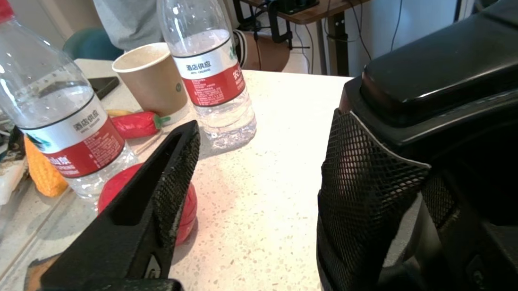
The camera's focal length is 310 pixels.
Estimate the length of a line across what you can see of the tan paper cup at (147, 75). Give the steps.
Actual size ≈ 11.1 cm
Edge pixels: (136, 48), (168, 123)
Size in the image = √((168 - 136)² + (123 - 48)²) = 82 px
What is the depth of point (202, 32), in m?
0.29
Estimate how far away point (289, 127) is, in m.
0.38
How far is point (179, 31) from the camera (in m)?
0.29
